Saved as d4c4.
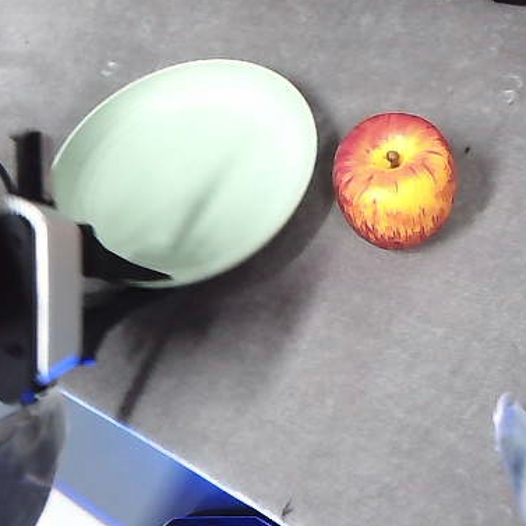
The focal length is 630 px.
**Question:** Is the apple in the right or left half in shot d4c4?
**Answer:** right

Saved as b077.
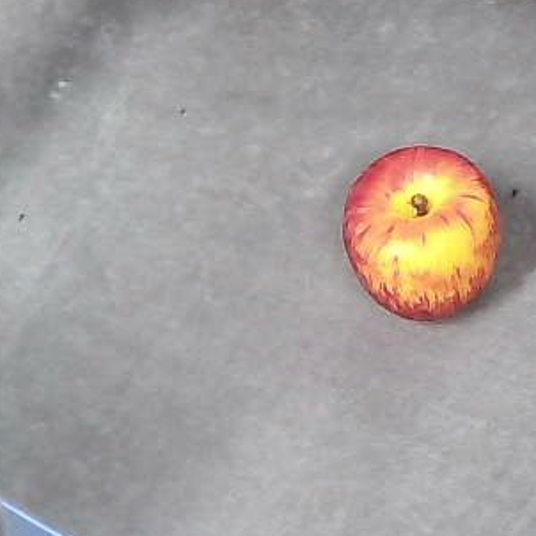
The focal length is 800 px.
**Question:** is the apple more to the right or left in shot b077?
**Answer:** right

